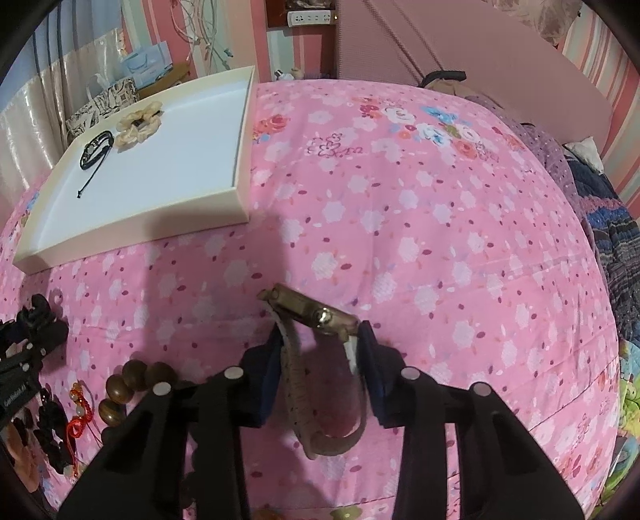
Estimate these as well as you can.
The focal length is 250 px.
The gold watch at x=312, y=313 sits 99 mm from the camera.
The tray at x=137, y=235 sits 141 mm from the camera.
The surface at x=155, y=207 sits 124 mm from the camera.
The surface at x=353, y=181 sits 166 mm from the camera.
